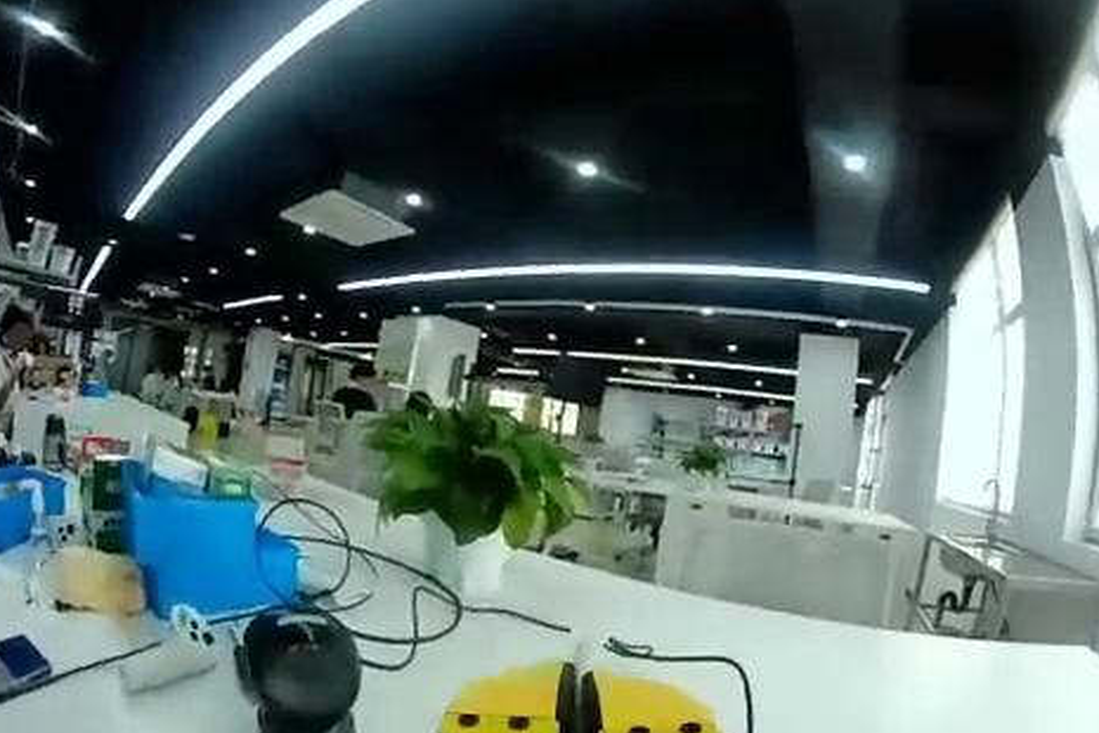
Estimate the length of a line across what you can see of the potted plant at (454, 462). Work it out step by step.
Real span ≈ 27.3 cm
Endpoints: (407, 410), (526, 542)
Span in the image = √((526 - 407)² + (542 - 410)²) = 178 px
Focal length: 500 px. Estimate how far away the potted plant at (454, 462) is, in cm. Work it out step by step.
Distance from the camera = focal length · real span / span in the image = 500 · 27.3 / 178 = 76.7 cm
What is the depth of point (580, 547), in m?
4.144
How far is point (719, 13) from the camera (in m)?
1.620
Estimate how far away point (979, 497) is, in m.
2.418
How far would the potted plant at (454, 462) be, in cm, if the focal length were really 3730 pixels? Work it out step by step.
Distance from the camera = focal length · real span / span in the image = 3730 · 27.3 / 178 = 572.1 cm
